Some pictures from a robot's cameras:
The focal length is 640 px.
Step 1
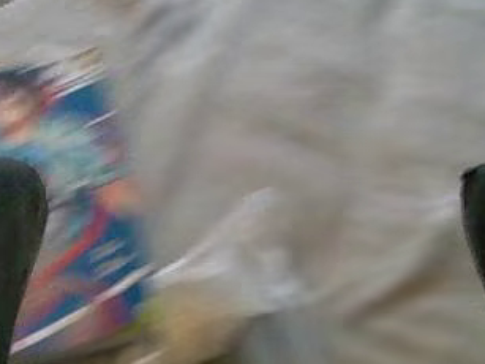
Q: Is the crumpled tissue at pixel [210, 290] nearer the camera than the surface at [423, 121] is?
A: yep
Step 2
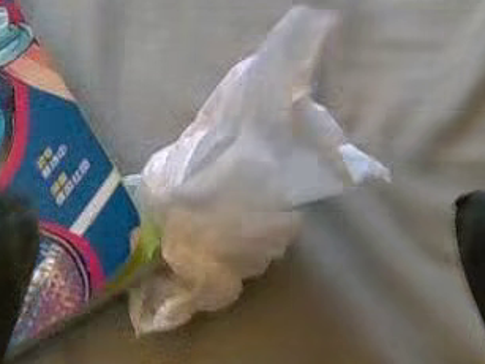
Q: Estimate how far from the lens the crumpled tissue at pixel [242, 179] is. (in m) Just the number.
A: 0.172
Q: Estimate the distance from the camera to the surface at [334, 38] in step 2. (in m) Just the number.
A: 0.243
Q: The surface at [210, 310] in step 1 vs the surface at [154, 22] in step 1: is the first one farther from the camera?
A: nope
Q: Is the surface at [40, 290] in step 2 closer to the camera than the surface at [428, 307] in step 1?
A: yep
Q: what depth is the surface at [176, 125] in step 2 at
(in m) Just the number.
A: 0.222
